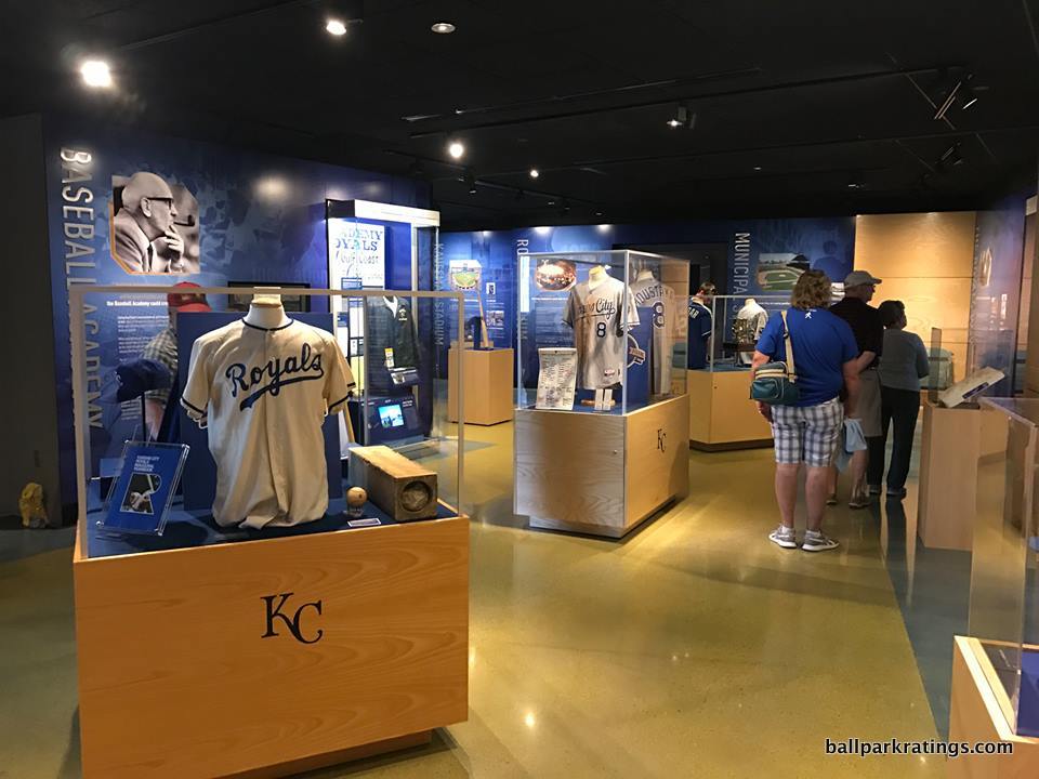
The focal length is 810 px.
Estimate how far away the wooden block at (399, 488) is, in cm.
265.6
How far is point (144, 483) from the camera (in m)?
2.398
